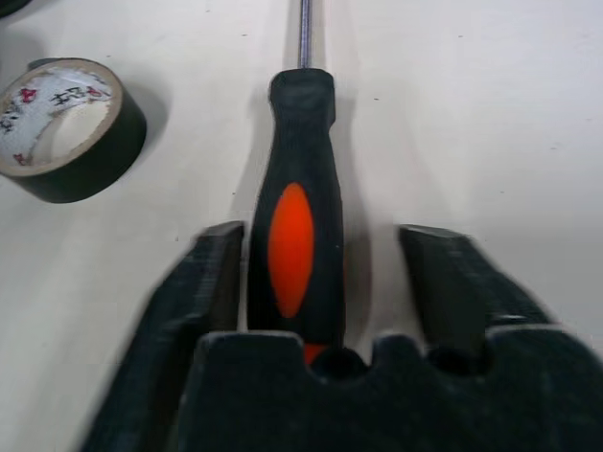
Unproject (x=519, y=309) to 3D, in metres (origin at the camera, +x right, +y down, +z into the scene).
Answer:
(0.037, 0.014, 0.065)

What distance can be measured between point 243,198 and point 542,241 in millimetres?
82

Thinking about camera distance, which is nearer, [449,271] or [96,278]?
[449,271]

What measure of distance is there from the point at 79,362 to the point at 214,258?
0.05 meters

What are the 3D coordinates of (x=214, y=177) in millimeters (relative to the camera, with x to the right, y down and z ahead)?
(-27, -15, 119)

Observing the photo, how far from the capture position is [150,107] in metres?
0.13

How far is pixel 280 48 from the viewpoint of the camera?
0.14 metres

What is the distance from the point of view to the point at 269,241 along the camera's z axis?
9.1 centimetres

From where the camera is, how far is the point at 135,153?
12.5cm

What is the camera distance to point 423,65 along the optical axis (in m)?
0.13

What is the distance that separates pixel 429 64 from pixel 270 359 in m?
0.11

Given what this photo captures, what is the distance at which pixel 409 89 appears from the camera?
123 mm

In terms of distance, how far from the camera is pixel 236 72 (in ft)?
0.45

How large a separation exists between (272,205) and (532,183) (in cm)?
7.2

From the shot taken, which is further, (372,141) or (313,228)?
(372,141)

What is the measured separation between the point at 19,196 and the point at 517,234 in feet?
0.51

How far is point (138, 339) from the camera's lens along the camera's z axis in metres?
0.06

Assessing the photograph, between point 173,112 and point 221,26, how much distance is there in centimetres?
4.3

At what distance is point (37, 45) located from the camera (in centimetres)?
15.7

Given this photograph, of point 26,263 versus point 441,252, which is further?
point 26,263

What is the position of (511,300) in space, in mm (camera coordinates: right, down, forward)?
(37, 13, 67)
